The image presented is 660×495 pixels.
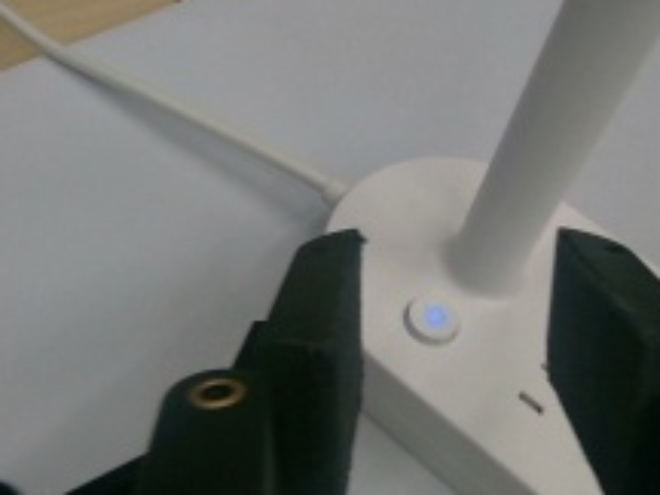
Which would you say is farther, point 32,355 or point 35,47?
point 35,47

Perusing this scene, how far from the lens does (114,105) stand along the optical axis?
274mm

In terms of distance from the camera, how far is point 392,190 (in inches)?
8.74

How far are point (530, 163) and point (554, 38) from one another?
1.28 inches

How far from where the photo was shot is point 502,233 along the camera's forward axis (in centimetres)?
18.0

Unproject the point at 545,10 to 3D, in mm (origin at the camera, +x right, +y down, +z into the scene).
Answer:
(122, -135, 364)

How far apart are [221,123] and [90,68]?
6.6 centimetres

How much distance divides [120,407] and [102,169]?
3.76 inches

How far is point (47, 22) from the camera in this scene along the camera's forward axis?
33.6 cm

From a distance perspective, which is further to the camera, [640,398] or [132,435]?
[132,435]

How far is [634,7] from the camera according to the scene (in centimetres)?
12.3

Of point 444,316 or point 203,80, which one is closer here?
point 444,316

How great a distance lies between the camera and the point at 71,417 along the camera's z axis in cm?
19.5

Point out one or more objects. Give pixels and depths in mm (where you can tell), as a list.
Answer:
- small round button (435, 319): 190 mm
- white cord (99, 71)

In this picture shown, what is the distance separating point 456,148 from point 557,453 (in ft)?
0.496

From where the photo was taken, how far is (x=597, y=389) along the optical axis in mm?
84

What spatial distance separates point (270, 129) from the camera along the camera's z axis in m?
0.278

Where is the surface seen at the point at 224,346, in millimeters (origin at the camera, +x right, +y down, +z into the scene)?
(-32, 31, 213)
